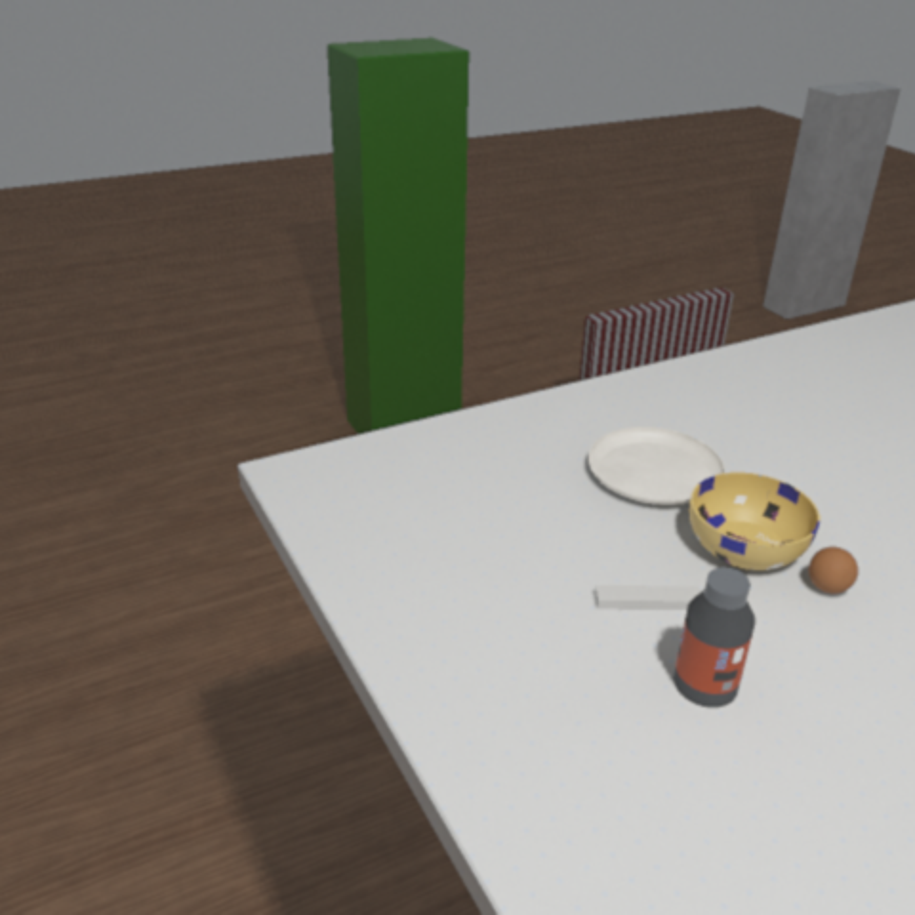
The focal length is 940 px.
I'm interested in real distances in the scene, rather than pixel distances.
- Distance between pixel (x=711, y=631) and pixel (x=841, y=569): 18.7 cm
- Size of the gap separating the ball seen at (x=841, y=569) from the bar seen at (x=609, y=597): 9.6 cm
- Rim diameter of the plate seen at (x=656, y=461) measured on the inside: 13.2 cm
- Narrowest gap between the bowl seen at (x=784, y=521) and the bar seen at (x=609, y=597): 3.9 cm
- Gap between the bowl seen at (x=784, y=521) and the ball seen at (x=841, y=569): 0.7 cm
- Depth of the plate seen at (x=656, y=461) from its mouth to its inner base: 1.2 cm
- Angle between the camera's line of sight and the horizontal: 33°
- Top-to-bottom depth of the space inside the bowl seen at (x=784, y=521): 4.1 cm
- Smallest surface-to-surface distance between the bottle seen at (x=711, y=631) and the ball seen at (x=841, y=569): 12.8 cm
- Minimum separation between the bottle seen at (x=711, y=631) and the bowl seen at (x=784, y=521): 10.3 cm
